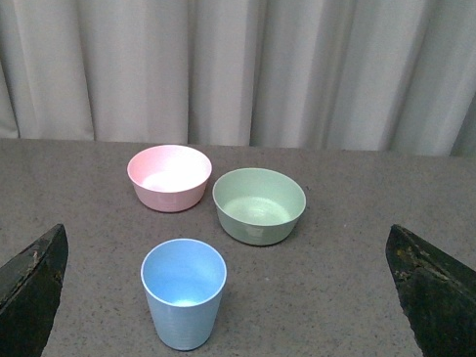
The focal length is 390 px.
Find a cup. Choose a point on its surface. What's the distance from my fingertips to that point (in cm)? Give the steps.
Where the fingertips would meet: pixel (217, 235), depth ≈ 10.0 cm
Cup: pixel (183, 270), depth ≈ 39.4 cm
Forward = object depth - fingertip depth = 39.4 - 10.0 = 29.4 cm
Right of the fingertips ≈ -1.2 cm
Down from the fingertips ≈ 10.2 cm
Distance = √(forward² + right² + down²) = √(29.4² + (-1.2)² + 10.2²) = 31.1 cm
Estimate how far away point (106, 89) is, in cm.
67.5
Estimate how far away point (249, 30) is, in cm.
59.7
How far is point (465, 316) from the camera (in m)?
0.07
